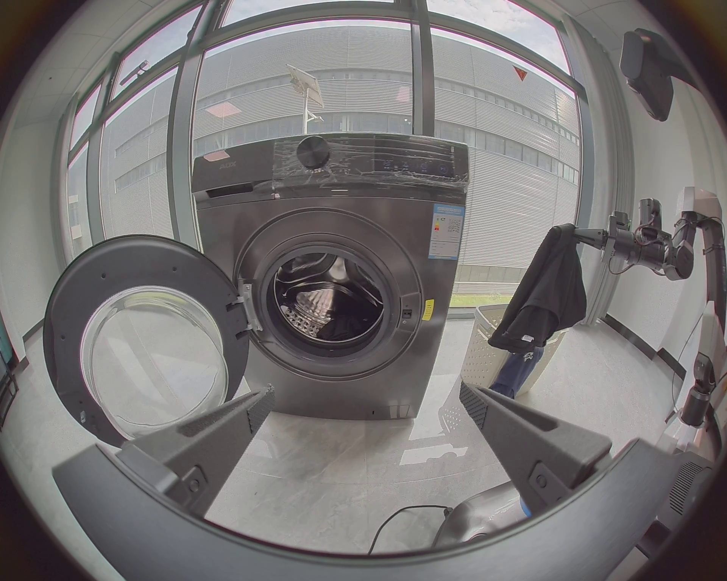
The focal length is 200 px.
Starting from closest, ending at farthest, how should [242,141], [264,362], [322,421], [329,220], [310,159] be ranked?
1. [310,159]
2. [329,220]
3. [264,362]
4. [322,421]
5. [242,141]

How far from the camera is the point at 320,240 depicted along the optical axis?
38.2cm

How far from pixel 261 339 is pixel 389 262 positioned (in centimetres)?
39.0

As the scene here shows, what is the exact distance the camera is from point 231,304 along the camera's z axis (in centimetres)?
38.7

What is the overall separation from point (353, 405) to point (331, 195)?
597 millimetres

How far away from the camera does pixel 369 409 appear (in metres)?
0.59

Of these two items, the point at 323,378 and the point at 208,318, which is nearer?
the point at 208,318

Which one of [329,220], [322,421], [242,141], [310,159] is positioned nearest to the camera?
[310,159]

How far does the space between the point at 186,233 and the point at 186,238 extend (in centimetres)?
3.0

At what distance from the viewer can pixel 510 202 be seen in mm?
1036

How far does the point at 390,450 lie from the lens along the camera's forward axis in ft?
1.73

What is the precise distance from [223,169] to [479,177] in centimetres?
127.3

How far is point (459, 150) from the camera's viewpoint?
0.30 metres

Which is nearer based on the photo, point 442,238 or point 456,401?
point 442,238

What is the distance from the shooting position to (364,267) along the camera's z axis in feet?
1.30

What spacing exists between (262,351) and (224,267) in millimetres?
249

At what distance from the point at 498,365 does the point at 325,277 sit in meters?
0.67

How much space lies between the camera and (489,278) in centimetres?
125.5

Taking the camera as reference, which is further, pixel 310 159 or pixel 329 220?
pixel 329 220

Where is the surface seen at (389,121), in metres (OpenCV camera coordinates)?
(0.141, -0.894, 0.834)

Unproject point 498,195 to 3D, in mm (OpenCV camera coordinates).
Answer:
(864, -607, 1020)

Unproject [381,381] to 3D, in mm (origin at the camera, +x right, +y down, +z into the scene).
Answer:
(51, 261, 529)

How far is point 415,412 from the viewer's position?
60.7 cm
